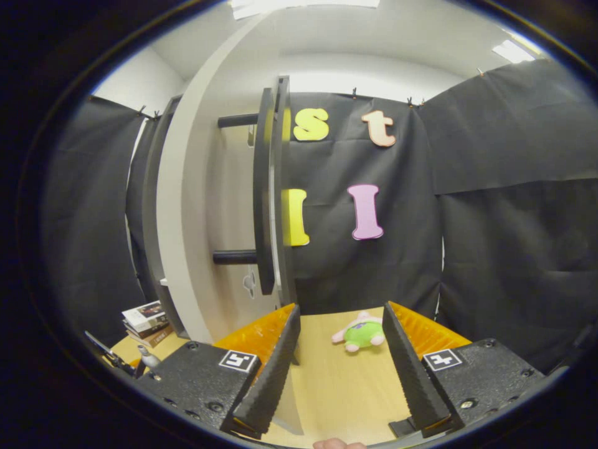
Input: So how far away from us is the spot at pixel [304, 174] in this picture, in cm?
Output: 101.3 centimetres
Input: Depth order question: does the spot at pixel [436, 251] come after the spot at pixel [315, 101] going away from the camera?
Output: No
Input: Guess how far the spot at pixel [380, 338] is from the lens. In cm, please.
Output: 51.4 centimetres
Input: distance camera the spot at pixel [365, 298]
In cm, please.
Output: 94.6 centimetres
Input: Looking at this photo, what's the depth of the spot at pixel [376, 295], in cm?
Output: 93.8 centimetres
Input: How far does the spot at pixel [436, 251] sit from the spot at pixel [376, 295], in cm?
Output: 43.1 centimetres
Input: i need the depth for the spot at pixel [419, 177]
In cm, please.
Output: 92.0 centimetres
